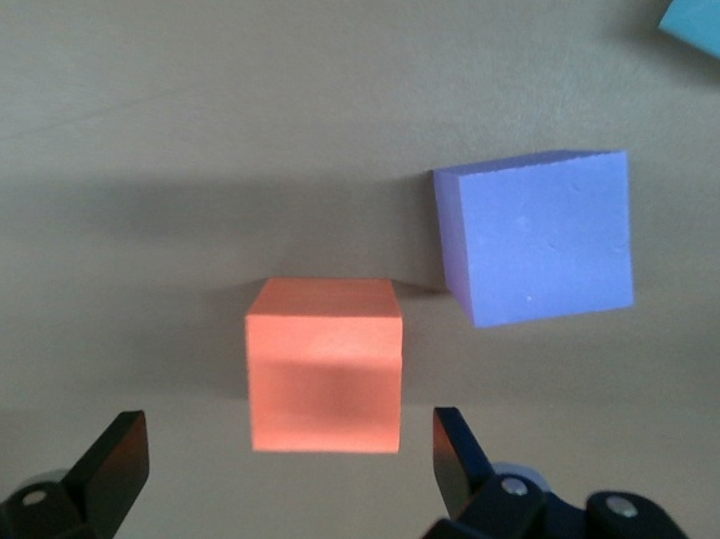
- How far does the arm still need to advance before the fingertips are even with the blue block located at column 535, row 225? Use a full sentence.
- The gripper's remaining advance to be level with the blue block located at column 535, row 225 is 0.022 meters.
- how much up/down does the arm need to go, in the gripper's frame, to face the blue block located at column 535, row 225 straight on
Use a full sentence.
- Looking through the wrist camera, the vertical separation between the gripper's forward line and the blue block located at column 535, row 225 is 0.063 meters up.
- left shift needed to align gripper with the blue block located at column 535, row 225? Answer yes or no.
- No.
